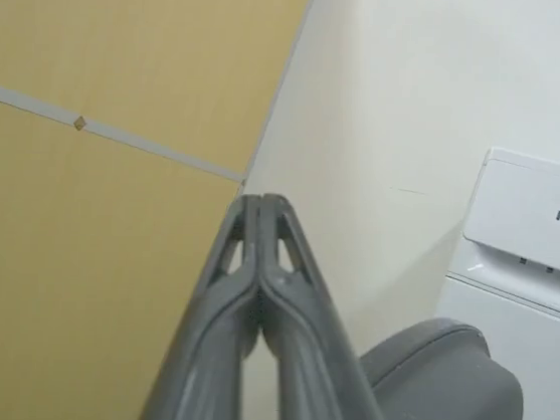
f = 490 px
(1) Could you estimate how far pixel [181, 75] is from the camera (millimeters)?
Solution: It's about 856 millimeters away.
(2) For pixel [554, 331] and pixel [322, 123], which is farther from the camera?
Solution: Pixel [322, 123] is further.
(3) What's the z-distance of pixel [297, 173] from the camera (millimeters)?
Solution: Around 1139 millimeters.
(4) Which object, pixel [303, 50] or pixel [25, 233], has more distance to the camera?
Solution: Looks like pixel [303, 50].
(5) What's the camera depth reading for pixel [403, 23] (millimeters)?
Solution: Depth: 1074 millimeters.
